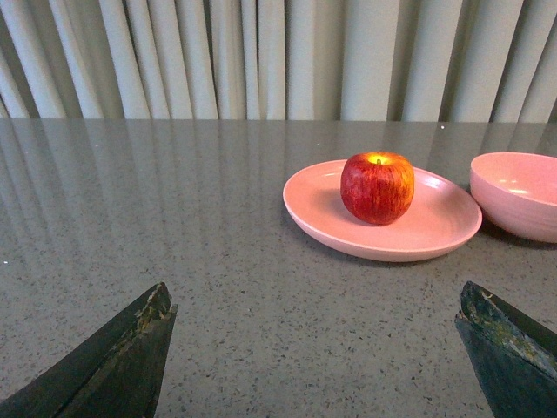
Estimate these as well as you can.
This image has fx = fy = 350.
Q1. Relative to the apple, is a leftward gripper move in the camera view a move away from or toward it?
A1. Away from

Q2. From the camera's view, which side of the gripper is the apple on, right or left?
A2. Right

